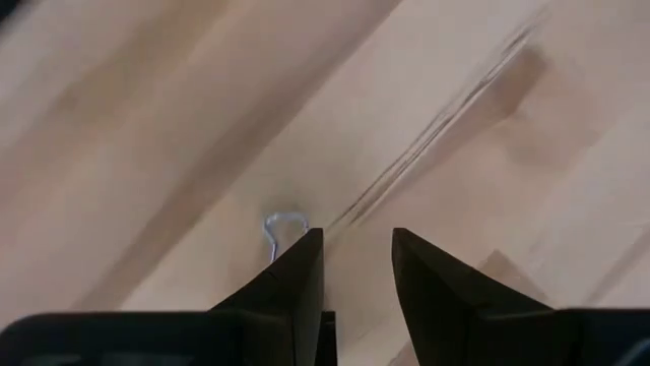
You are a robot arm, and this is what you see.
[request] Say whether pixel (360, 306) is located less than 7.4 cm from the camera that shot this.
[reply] nope
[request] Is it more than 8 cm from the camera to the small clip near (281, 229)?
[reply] yep
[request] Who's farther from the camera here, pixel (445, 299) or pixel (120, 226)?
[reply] pixel (120, 226)
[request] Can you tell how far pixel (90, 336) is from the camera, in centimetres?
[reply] 3.4 cm
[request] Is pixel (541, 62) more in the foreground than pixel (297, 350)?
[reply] nope
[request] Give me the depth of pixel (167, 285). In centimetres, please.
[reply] 11.6 cm
